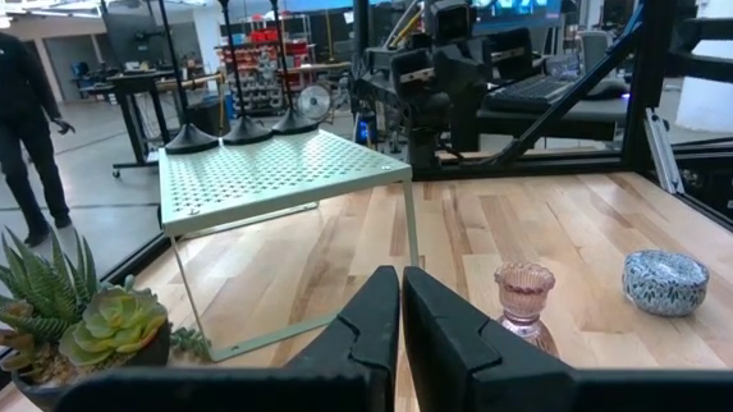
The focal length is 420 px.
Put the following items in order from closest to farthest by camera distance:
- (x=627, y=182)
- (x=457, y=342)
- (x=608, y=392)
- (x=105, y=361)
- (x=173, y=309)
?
(x=608, y=392) → (x=457, y=342) → (x=105, y=361) → (x=173, y=309) → (x=627, y=182)

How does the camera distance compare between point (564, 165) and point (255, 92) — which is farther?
point (255, 92)

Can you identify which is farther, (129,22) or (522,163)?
(129,22)

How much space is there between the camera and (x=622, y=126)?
80.7 cm

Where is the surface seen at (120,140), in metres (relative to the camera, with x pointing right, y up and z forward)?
(-2.491, 0.668, 4.150)

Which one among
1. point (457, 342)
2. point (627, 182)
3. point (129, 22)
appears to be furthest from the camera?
point (129, 22)

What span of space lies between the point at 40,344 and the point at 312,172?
0.267m

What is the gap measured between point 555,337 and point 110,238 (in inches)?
96.76

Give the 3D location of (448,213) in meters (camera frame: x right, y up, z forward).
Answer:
(0.125, -0.011, 0.636)

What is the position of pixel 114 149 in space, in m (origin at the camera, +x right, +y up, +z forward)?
(-2.400, 0.542, 3.895)

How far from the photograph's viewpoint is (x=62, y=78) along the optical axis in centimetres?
408.3

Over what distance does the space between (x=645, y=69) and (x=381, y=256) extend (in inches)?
22.16

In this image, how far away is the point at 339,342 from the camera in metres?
0.066

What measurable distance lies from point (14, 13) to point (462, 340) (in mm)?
5307

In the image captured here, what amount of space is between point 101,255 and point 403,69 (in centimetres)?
207.3

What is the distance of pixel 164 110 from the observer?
3483 mm

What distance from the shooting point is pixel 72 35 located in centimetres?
400.9

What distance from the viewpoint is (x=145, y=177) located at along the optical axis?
3.098m

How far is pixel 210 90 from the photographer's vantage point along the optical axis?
11.851ft

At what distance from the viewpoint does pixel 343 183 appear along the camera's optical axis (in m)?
0.395

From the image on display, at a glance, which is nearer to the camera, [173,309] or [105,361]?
[105,361]

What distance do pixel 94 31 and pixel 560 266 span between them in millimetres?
4937

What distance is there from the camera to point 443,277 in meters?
0.484
